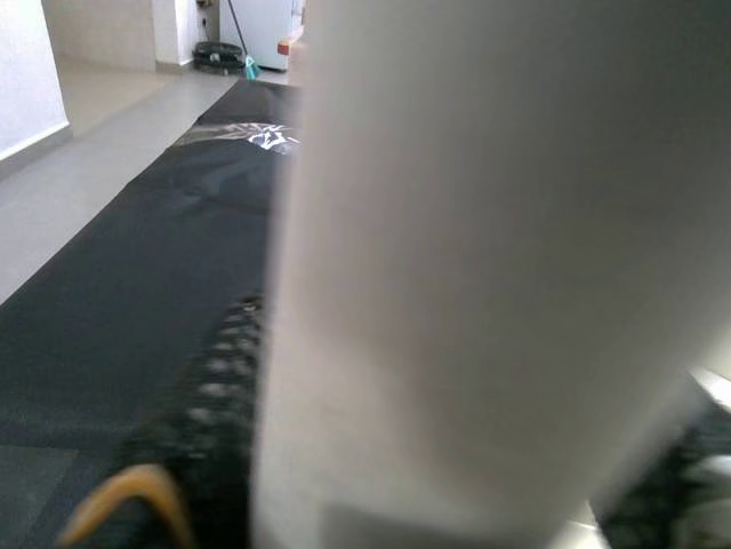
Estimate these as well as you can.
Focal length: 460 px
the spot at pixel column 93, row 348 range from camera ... 191 mm
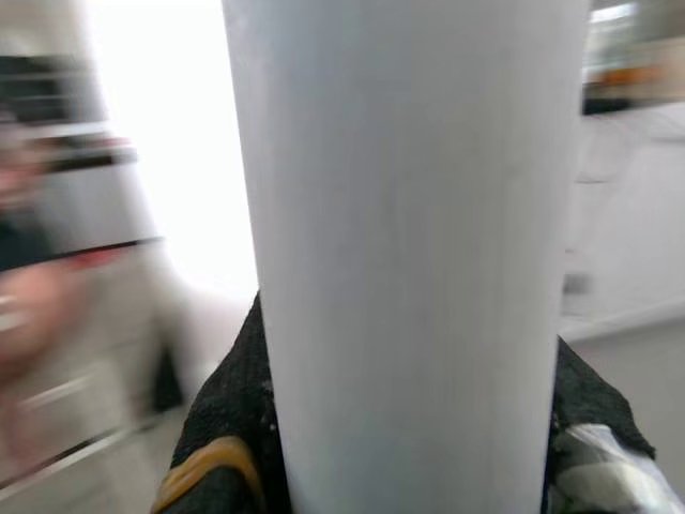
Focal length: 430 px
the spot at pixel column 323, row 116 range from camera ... 45 mm
